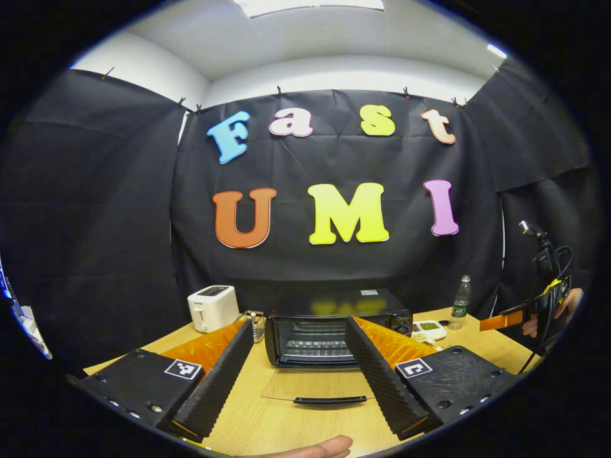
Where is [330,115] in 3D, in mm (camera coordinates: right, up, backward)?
(134, 675, -906)

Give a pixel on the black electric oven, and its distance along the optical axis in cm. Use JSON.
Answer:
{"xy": [336, 320], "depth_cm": 37.0}

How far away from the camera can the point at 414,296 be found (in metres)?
0.754

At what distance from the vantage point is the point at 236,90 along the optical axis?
1.180 m

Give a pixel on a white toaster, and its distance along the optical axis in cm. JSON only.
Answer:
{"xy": [213, 307], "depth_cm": 56.4}

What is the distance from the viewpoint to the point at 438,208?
776 millimetres

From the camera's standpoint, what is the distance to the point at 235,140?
93.0 centimetres

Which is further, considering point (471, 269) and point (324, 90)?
point (324, 90)

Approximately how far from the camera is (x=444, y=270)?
0.751m

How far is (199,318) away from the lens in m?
0.545

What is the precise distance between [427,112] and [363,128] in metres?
0.460

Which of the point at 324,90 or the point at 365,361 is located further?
the point at 324,90

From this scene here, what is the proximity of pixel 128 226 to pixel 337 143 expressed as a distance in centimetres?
104.5

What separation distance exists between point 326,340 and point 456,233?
77.0 cm

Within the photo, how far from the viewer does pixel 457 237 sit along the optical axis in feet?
2.489

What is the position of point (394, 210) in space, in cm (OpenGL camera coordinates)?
(38.9, 9.4, -82.3)

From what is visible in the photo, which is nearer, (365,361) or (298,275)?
(365,361)

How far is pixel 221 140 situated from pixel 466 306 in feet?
4.424

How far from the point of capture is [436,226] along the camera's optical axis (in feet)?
2.521
